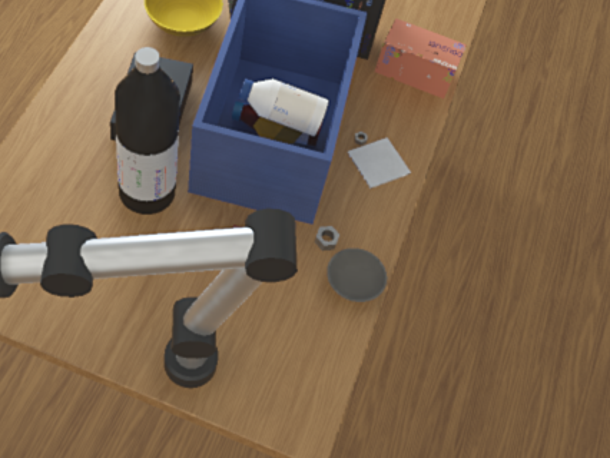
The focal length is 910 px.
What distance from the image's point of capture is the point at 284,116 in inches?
51.25

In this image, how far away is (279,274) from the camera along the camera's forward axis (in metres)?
0.978

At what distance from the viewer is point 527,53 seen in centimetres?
275.5

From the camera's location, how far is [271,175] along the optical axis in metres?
1.317

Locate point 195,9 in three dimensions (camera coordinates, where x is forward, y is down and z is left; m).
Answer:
(1.597, -0.393, 0.196)

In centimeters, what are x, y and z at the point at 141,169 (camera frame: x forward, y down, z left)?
(126.7, -8.4, 23.1)

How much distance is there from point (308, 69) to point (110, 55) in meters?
0.339

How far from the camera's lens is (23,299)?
126.9 cm

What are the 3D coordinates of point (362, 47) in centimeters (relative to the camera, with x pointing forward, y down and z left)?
(157.4, -31.5, -10.1)

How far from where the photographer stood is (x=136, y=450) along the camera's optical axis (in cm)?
196.8

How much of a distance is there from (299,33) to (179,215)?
364mm

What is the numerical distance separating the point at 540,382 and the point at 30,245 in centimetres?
152.8

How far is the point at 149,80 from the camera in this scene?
3.754 feet

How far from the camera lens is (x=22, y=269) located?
3.157 feet

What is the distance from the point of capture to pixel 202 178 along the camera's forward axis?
4.463ft
